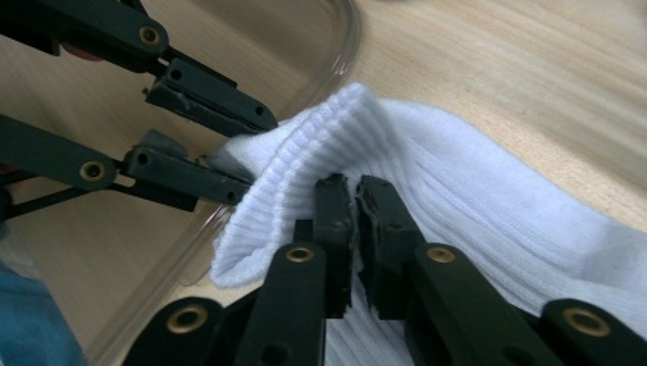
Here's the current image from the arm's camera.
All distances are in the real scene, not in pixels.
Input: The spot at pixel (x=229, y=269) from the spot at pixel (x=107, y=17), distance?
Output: 7.3 cm
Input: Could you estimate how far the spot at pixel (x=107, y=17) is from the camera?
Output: 8.5 cm
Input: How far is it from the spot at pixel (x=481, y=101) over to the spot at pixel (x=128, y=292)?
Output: 16.6 cm
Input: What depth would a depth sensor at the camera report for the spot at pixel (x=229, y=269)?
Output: 9.0 cm
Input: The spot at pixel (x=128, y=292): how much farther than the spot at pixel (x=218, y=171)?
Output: 4.5 cm
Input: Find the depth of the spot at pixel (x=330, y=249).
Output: 7.2 cm
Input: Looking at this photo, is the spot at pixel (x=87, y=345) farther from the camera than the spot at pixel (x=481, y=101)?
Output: yes
